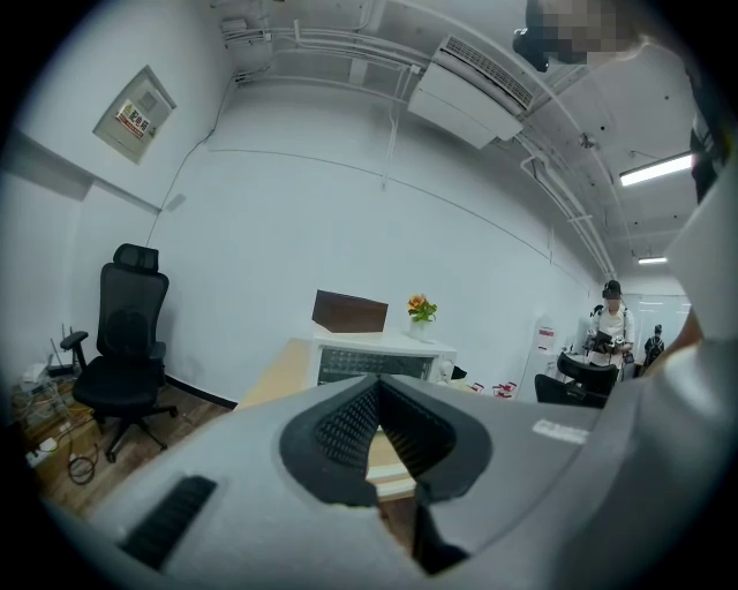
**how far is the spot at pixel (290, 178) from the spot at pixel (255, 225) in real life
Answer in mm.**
461 millimeters

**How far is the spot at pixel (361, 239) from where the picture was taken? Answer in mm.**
1267 millimeters

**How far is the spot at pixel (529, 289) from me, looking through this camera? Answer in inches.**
67.6 inches

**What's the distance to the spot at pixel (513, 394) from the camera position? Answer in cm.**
168.5 centimeters

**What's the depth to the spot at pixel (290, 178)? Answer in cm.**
114.8 centimeters

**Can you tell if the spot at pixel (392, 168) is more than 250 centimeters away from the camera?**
no

